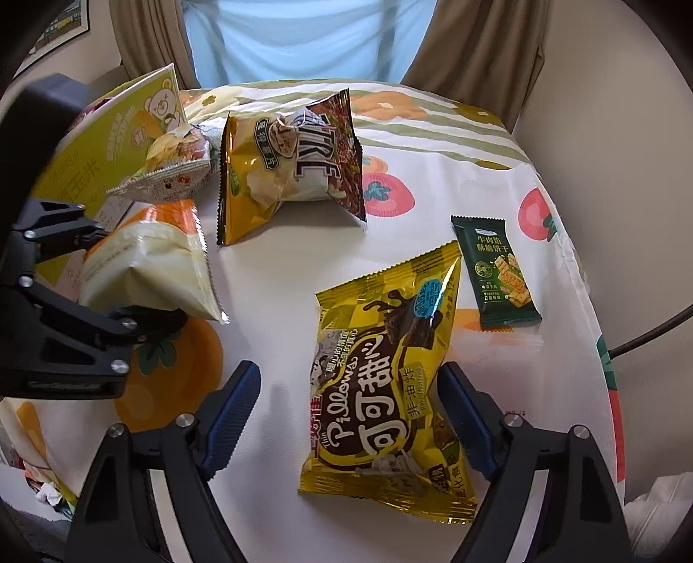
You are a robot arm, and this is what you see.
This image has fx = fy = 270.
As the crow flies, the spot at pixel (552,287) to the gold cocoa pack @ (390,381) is 150 mm.
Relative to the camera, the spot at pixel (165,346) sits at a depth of 142 mm.
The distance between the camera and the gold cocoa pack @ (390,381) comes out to 91 mm.
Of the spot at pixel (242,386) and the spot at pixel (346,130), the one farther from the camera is the spot at pixel (346,130).
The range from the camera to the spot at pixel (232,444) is 76 mm.
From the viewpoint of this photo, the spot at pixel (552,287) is 150 mm away.
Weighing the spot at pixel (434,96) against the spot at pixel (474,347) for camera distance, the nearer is the spot at pixel (474,347).
